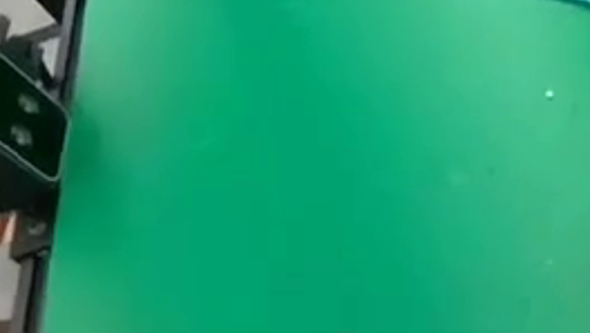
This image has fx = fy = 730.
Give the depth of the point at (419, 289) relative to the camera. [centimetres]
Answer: Approx. 22.1 cm.
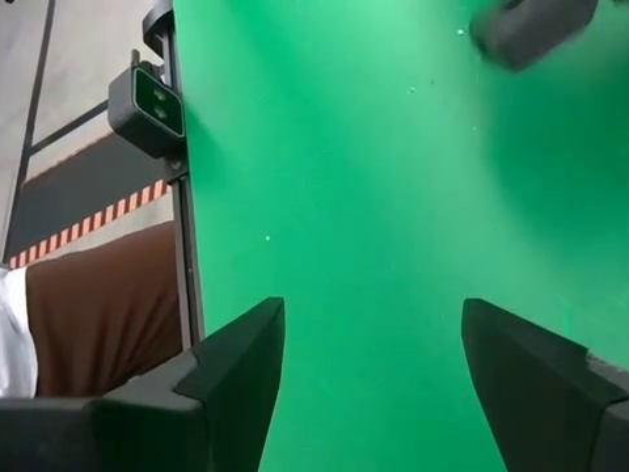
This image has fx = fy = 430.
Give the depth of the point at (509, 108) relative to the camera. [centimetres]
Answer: Approx. 21.0 cm.
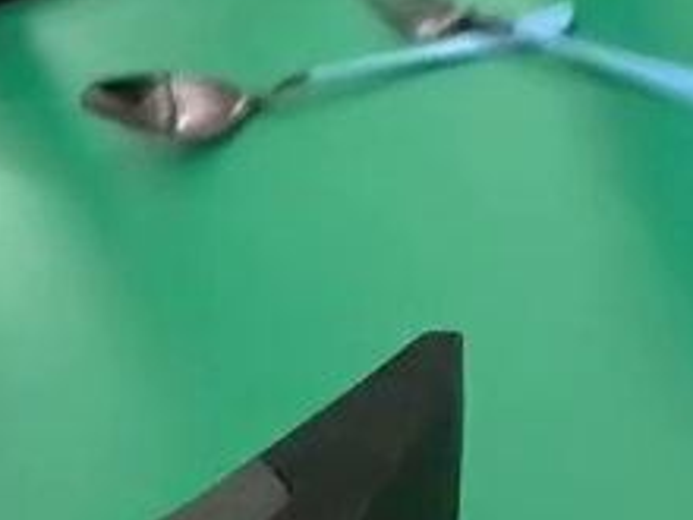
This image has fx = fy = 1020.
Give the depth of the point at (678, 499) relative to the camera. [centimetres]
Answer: Approx. 24.8 cm.
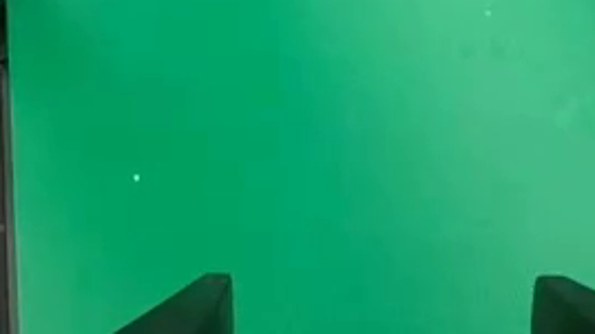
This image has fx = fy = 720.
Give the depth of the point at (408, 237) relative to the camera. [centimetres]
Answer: Approx. 20.2 cm.
